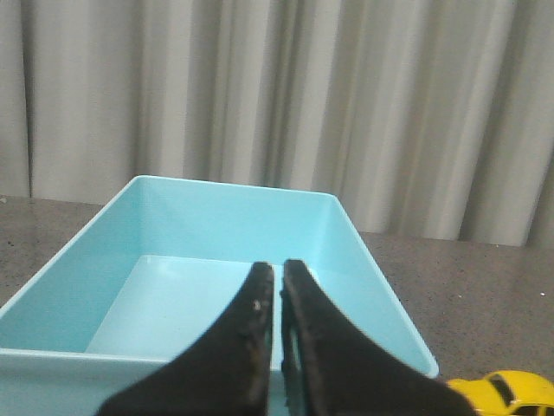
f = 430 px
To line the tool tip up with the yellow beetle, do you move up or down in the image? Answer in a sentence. In image space, the end effector points at the yellow beetle after moving down.
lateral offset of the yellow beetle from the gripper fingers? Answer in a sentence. The lateral move that lines the hand up with the yellow beetle is 0.160 m right.
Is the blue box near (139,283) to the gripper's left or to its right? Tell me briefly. Measured against the claw, the blue box lies left.
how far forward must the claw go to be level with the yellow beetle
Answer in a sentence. Looking down the gripper's axis, the fingertips are behind the yellow beetle by 0.130 m.
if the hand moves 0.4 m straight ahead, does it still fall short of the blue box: No.
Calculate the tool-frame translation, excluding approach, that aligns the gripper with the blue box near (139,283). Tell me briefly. Move the gripper 0.143 m left and 0.182 m down.
